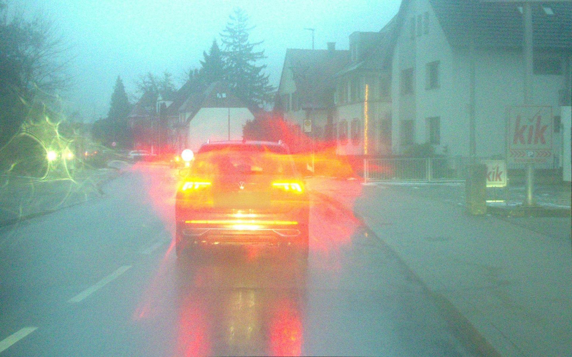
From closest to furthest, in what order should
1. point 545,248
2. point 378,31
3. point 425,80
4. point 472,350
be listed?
1. point 472,350
2. point 545,248
3. point 425,80
4. point 378,31

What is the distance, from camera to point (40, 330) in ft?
27.4

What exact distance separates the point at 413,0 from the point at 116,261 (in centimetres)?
4468

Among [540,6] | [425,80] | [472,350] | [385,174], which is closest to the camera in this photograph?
[472,350]

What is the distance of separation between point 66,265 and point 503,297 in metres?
5.98

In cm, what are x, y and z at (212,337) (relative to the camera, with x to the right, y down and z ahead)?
(-90, 203, 1279)

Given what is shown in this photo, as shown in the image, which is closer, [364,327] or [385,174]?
[364,327]

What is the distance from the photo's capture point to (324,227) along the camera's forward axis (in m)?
12.9

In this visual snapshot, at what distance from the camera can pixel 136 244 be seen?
15.4 meters

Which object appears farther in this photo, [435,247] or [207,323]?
[435,247]

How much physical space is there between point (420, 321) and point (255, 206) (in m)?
4.21

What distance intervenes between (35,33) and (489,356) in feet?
61.4

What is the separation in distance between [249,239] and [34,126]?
4451 centimetres

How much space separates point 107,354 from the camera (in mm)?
7493

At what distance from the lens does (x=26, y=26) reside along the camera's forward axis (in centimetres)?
2398

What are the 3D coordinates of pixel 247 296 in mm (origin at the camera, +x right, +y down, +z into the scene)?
(-457, 1521, 12863)

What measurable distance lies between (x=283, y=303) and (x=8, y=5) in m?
15.0

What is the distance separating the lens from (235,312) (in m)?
12.8

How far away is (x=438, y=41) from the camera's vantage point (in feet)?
171

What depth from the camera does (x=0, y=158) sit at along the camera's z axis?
55.2m

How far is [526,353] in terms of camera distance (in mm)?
7105

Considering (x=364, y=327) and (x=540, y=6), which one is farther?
(x=540, y=6)

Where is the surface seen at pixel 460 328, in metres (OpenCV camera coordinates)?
(1.49, 1.30, 8.65)
